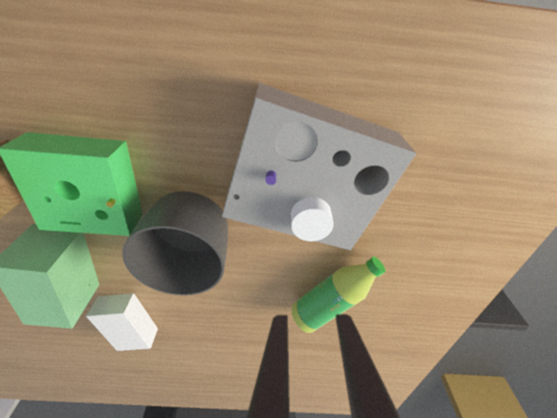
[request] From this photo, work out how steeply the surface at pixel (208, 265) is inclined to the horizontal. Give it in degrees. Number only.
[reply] 85
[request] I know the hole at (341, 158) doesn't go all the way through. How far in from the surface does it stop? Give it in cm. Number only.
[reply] 3.3
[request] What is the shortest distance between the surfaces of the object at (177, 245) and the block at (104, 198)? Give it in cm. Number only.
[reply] 0.7
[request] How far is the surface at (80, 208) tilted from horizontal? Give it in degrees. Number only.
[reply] 0
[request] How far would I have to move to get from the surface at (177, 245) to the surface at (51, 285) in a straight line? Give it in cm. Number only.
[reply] 17.3
